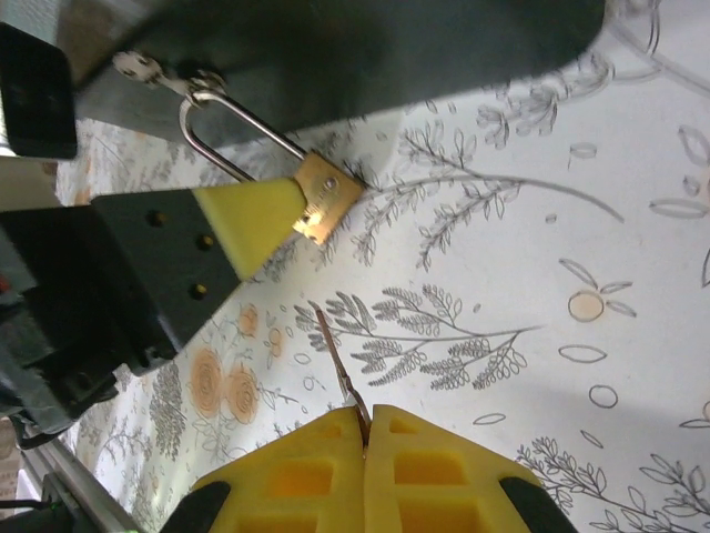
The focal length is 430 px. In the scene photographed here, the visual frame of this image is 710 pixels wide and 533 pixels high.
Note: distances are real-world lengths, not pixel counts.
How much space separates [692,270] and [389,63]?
9.5 cm

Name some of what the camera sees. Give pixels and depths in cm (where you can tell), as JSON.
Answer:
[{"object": "key", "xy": [340, 372]}, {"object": "tiny brass padlock", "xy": [326, 199], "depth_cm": 17.0}]

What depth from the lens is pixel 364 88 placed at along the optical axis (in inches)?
5.81

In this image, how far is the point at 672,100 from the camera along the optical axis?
10.2 cm

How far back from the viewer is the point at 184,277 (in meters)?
0.145

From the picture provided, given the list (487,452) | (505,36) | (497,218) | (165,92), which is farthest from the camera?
(165,92)

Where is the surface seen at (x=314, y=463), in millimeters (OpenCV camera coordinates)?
(-7, 33, 71)

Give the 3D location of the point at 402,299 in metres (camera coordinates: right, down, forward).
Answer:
(0.016, 0.012, 0.156)

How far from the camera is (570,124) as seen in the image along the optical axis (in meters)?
0.119

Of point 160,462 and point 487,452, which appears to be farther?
point 160,462

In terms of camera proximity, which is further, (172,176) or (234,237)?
(172,176)

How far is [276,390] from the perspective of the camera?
0.672 ft

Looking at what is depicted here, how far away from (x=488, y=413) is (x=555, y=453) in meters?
0.021

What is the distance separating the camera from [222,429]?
237 millimetres

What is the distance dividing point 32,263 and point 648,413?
171 millimetres

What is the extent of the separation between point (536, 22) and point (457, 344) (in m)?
0.091

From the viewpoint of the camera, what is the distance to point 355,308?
0.565 feet

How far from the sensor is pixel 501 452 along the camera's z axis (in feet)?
0.410
